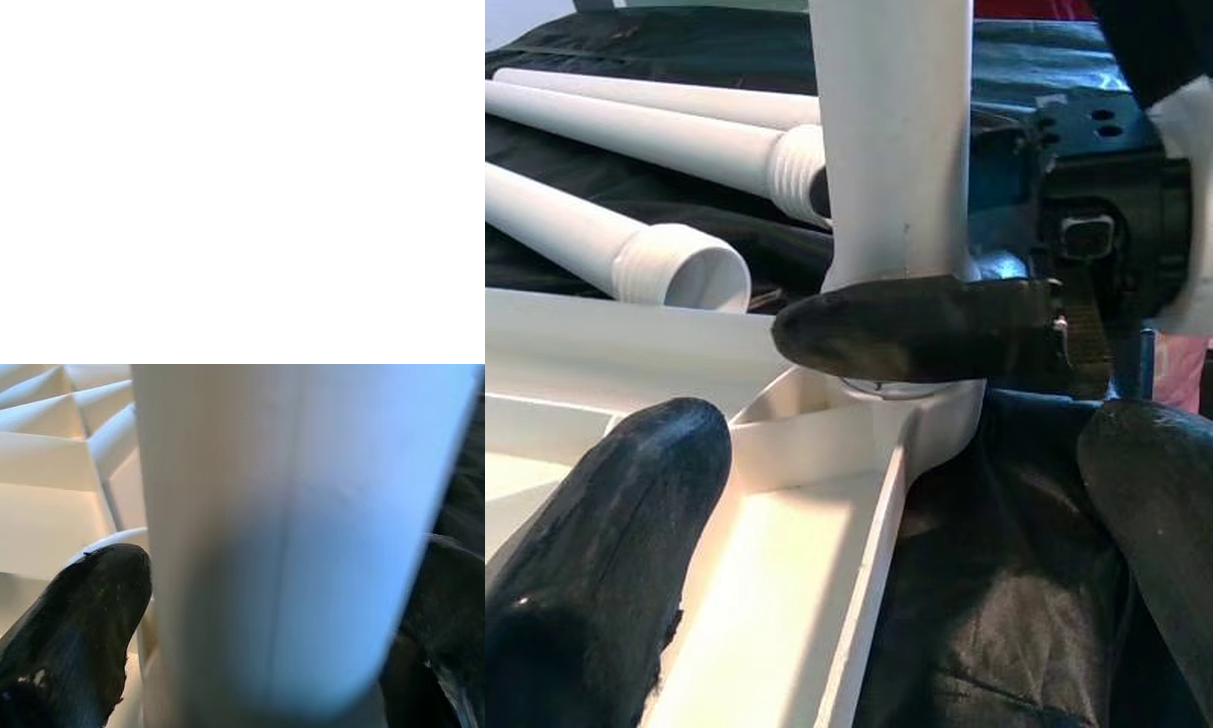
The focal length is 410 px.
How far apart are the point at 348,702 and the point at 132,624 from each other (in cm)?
4.0

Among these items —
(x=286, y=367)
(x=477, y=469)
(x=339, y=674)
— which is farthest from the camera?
(x=477, y=469)

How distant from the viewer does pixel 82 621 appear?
67mm

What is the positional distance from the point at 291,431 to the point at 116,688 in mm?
53

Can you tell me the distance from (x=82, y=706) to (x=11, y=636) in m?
0.016

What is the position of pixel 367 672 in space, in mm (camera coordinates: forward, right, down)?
(74, 22, 22)

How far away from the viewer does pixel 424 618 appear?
78 mm

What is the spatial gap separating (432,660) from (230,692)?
38 millimetres

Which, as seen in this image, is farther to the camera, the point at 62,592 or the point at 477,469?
the point at 477,469

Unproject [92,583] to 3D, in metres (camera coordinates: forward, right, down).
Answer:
(0.072, -0.026, 0.007)

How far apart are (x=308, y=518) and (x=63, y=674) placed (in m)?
0.043

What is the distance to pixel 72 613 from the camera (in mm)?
67

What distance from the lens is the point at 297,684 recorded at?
0.063 m

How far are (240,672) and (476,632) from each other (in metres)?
0.039

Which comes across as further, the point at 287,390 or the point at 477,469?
the point at 477,469

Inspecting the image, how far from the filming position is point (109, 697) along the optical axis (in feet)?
0.229

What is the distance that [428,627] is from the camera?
7.8 centimetres

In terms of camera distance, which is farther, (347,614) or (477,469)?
(477,469)

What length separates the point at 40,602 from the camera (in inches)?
2.73

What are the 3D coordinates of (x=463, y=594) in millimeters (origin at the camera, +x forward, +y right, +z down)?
(71, 38, 8)

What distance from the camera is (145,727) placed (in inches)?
3.79

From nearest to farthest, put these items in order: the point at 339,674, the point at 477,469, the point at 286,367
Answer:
the point at 286,367
the point at 339,674
the point at 477,469

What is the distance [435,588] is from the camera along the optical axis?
75 mm
